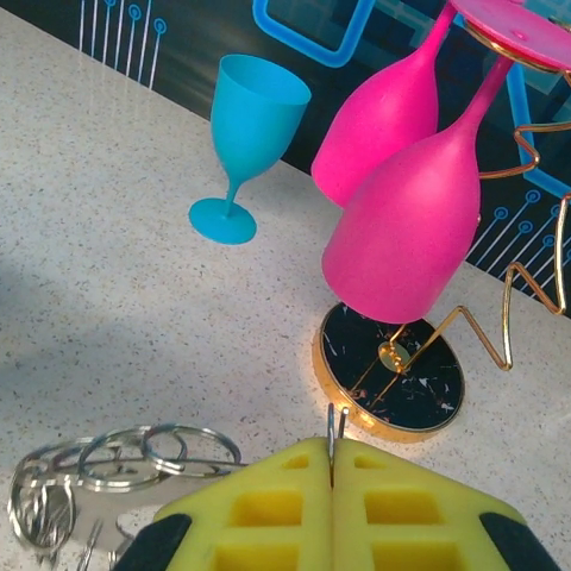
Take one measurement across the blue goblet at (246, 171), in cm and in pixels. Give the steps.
Physical size ≈ 18.2 cm
Opposite edges: (232, 242), (268, 62)
Size in pixels = √((268 - 232)² + (242 - 62)²) = 184 px
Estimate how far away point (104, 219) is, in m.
0.450
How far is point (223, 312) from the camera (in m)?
0.431
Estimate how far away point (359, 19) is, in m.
0.523
